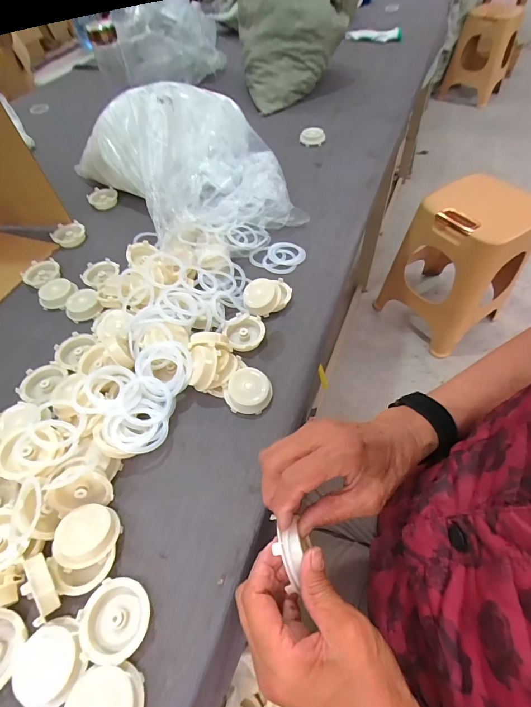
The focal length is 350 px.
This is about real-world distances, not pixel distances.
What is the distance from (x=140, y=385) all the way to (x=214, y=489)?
14.8 cm

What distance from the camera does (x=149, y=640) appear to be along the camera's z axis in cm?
30.2

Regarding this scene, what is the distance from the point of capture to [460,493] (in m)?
0.257

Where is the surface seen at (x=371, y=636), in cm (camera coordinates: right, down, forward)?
(6.6, 17.5, 21.9)

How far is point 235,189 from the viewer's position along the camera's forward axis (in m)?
0.685

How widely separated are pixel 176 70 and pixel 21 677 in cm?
138.5

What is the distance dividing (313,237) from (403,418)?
0.407 meters

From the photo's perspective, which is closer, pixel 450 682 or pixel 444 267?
pixel 450 682

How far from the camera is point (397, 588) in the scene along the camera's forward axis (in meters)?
0.333

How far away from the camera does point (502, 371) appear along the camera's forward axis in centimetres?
34.0

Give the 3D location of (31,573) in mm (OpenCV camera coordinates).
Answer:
(-203, 190, 306)

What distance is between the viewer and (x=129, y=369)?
17.05 inches

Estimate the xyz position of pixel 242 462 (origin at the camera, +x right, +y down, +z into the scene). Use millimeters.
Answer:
(-25, 119, 386)

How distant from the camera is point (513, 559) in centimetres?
19.0

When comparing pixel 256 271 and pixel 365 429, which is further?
pixel 256 271

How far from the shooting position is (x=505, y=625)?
18.5 cm

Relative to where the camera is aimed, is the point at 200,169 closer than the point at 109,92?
Yes

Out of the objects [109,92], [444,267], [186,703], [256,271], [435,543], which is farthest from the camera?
[444,267]

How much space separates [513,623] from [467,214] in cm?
112.3

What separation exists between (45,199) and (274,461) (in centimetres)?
66.6

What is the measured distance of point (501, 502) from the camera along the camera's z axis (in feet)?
0.724

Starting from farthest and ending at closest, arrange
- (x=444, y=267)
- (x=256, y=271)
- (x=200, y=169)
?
(x=444, y=267) → (x=200, y=169) → (x=256, y=271)

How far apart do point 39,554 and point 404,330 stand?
4.325 feet
